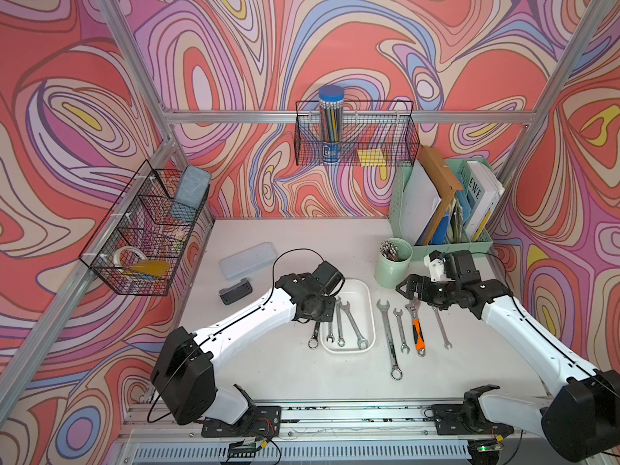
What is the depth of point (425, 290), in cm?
72.9
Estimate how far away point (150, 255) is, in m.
0.76
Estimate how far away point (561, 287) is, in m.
0.83
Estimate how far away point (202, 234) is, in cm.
121.4
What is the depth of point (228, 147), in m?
1.01
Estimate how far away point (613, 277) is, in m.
0.67
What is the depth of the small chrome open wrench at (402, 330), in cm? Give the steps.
Actual size ≈ 13.5 cm
Edge pixels: (397, 308), (406, 351)
Apparent size = sqrt((406 - 397)^2 + (351 - 308)^2) = 44 px
Focal length ≈ 280 px
Depth = focal length * actual size / apparent size = 280 * 13.5 / 44 = 85.9 cm
